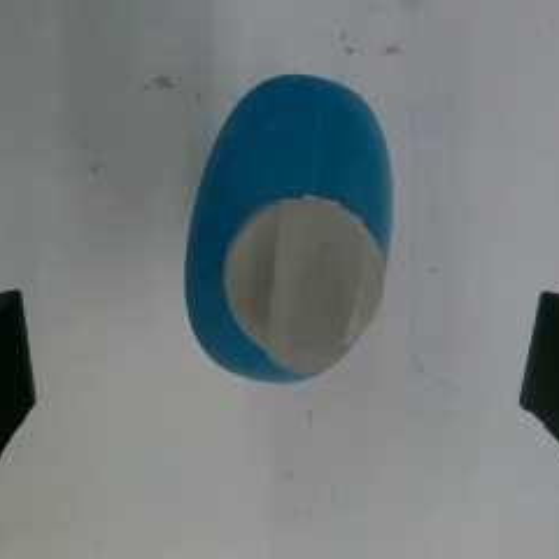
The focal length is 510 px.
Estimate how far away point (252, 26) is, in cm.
27.0
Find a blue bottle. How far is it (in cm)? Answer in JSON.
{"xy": [289, 199], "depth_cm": 10.5}
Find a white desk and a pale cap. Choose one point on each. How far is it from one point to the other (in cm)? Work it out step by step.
White desk: pixel (82, 115), depth ~ 27.7 cm
Pale cap: pixel (303, 285), depth ~ 10.1 cm
Gap in the image plane ~ 13.1 cm
Depth gap = 27.7 - 10.1 = 17.6 cm
Straight-line distance = sqrt(gap in the image plane**2 + depth gap**2) = sqrt(13.1**2 + 17.6**2) = 21.9 cm
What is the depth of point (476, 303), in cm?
29.8
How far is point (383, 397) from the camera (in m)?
0.307
